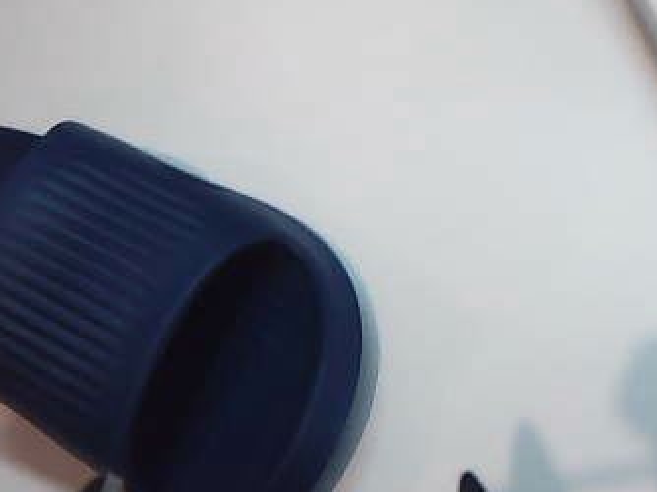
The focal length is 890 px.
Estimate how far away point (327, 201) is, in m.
0.350
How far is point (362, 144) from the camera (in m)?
0.355
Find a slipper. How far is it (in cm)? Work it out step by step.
Position in the image: (150, 311)
Edges: (51, 435), (220, 188)
Apparent span = √((220 - 51)² + (435 - 188)²) = 299 px
True span ≈ 10.0 cm
Distance = focal length × true span / apparent span = 890 × 10.0 / 299 = 29.8 cm
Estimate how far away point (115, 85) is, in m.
0.448
